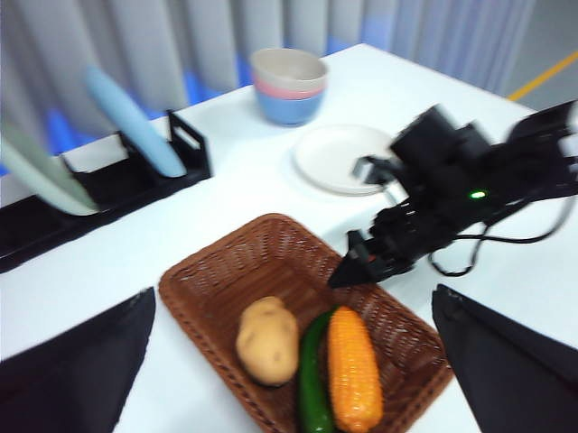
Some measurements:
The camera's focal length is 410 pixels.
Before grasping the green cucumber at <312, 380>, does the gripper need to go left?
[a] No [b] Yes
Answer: [a] No
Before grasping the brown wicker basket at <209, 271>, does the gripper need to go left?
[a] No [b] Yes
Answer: [b] Yes
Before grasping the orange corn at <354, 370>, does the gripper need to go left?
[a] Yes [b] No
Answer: [b] No
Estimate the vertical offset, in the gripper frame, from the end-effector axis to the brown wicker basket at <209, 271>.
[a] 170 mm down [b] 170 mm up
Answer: [a] 170 mm down
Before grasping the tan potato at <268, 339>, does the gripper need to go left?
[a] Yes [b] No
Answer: [a] Yes
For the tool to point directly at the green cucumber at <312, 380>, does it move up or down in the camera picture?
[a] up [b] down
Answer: [b] down
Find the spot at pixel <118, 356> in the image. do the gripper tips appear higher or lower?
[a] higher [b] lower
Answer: [a] higher
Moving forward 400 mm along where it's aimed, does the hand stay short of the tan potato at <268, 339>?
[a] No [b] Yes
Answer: [a] No
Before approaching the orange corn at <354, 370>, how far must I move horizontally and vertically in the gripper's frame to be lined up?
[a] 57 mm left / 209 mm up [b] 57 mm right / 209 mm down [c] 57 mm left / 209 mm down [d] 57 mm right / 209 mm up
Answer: [b] 57 mm right / 209 mm down
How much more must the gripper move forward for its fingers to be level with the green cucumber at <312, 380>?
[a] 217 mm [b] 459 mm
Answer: [a] 217 mm
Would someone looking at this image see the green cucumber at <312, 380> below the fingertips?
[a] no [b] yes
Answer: [b] yes
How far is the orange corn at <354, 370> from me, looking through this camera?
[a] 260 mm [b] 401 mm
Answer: [b] 401 mm
